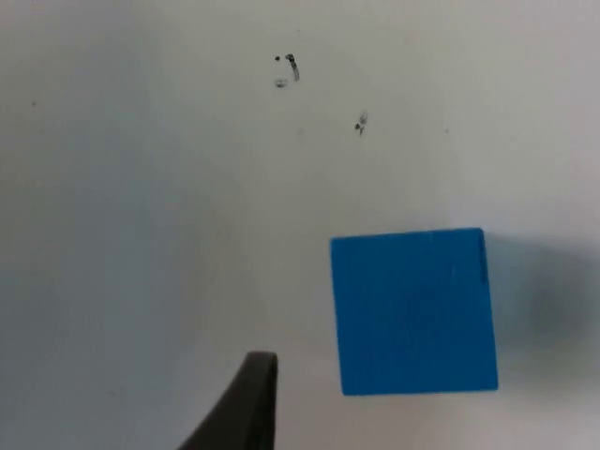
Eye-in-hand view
How far is the spot at pixel x=250, y=40 from me, looking through this camera (centimetres)? Say it as you would aloud. Answer: twenty-four centimetres
From where this photo was taken, how far away is the spot at pixel x=369, y=211 (centimetres)? Say it as you would aloud. Answer: twenty-three centimetres
What's the spatial distance between the spot at pixel x=369, y=211 and the spot at pixel x=163, y=297 (centimetres)? Say it as you would aloud. Answer: nine centimetres
Depth estimate for the spot at pixel x=82, y=200, please. In centimetres, please. Say it as you would aloud. Answer: twenty-five centimetres
If I drew a straight line from the spot at pixel x=250, y=40 to the spot at pixel x=230, y=353, how long would it be (centimetres)? Say it as you would aloud. Answer: thirteen centimetres
How far from the camera would you say the spot at pixel x=149, y=96 is (centimetres)? Say it as you would aloud. Answer: twenty-five centimetres
